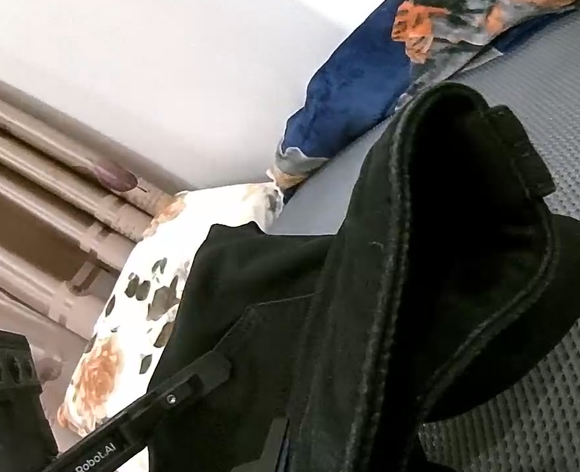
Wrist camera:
Along the camera's viewing axis, the spot at pixel (510,24) is 0.311 meters out.
In camera coordinates, the spot at pixel (516,443) has a depth of 0.138 meters.
Out of the spot at pixel (545,149) and the spot at pixel (222,112), the one further from the camera is the spot at pixel (222,112).
